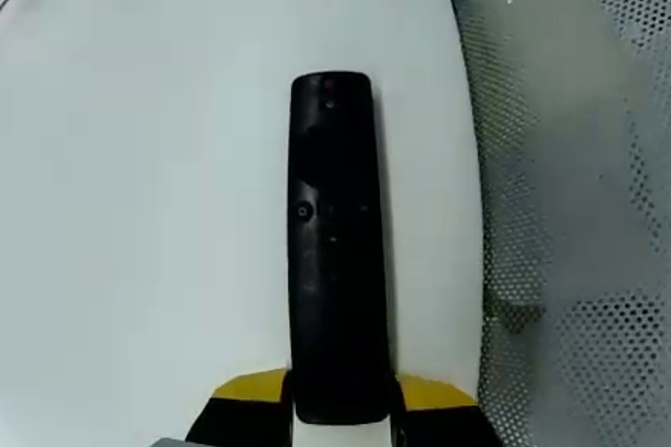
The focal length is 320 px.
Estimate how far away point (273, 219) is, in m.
0.138
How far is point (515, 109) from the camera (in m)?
0.151
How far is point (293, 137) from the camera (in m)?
0.121
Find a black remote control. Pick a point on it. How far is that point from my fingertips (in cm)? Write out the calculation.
Where the fingertips would meet: at (342, 336), depth ≈ 12.4 cm
Black remote control: at (342, 380), depth ≈ 10.2 cm
Ahead = object depth − fingertip depth = 10.2 − 12.4 = -2.2 cm
Right of the fingertips ≈ 0.0 cm
Down from the fingertips ≈ 0.8 cm
Distance = √(ahead² + right² + down²) = √((-2.2)² + 0.0² + 0.8²) = 2.3 cm
